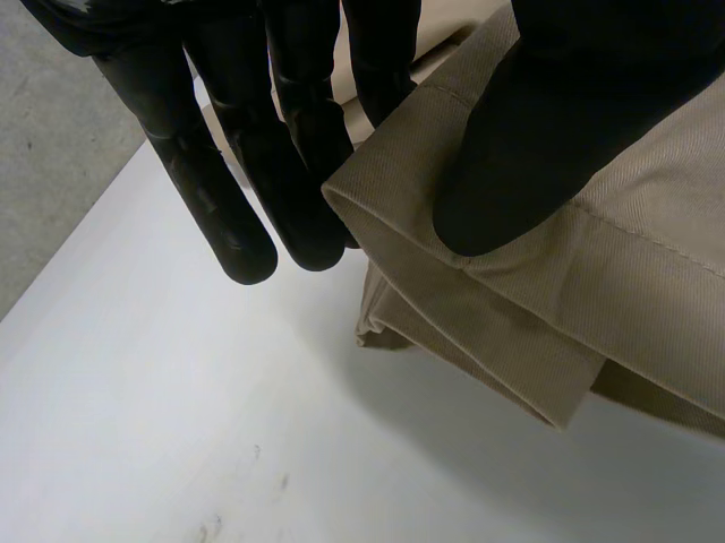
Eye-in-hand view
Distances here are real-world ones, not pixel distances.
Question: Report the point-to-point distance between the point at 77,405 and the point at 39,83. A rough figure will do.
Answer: 451 millimetres

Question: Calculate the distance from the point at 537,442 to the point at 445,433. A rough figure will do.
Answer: 32 millimetres

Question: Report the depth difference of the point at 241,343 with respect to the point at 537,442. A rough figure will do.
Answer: 109 millimetres

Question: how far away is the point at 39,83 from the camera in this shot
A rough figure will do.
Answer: 554 millimetres

